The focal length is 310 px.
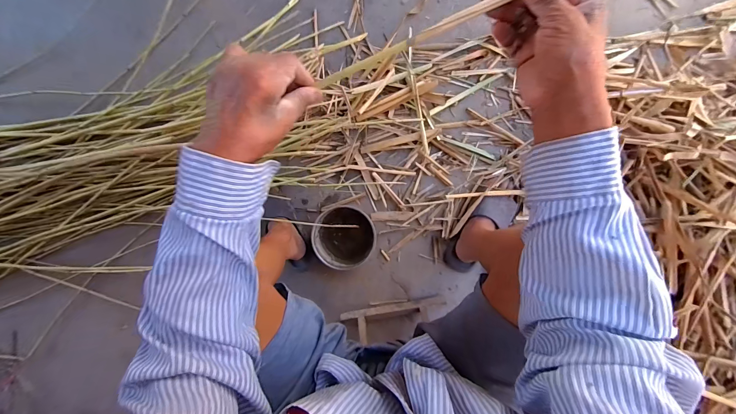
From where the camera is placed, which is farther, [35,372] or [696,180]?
[35,372]

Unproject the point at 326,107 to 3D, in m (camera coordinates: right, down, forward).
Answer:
(-0.108, -0.258, 0.811)

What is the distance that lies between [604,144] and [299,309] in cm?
45.9

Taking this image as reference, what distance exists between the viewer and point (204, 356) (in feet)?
0.990

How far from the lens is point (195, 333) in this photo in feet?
0.969

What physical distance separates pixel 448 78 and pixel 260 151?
654mm

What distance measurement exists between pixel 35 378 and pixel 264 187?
1.349m

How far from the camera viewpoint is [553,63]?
266 millimetres

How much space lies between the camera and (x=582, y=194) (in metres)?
0.280

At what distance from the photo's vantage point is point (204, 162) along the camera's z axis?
10.78 inches

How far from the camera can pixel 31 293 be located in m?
0.991

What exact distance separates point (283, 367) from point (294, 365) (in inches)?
0.70

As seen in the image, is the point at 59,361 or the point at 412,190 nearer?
the point at 412,190

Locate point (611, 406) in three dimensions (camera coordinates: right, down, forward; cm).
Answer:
(17.8, 14.6, 22.8)

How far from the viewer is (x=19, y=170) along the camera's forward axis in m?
0.879

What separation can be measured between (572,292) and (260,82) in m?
0.342

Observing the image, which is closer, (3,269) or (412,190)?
(412,190)

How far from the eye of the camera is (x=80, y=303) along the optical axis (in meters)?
0.974

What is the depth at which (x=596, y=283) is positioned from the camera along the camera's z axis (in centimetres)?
28.4

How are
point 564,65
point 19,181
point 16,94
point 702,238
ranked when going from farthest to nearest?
point 16,94
point 19,181
point 702,238
point 564,65

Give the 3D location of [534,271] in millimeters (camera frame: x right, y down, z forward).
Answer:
(173, 67, 324)

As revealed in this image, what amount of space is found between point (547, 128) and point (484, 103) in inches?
21.64

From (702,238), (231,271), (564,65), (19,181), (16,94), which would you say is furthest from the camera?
(16,94)
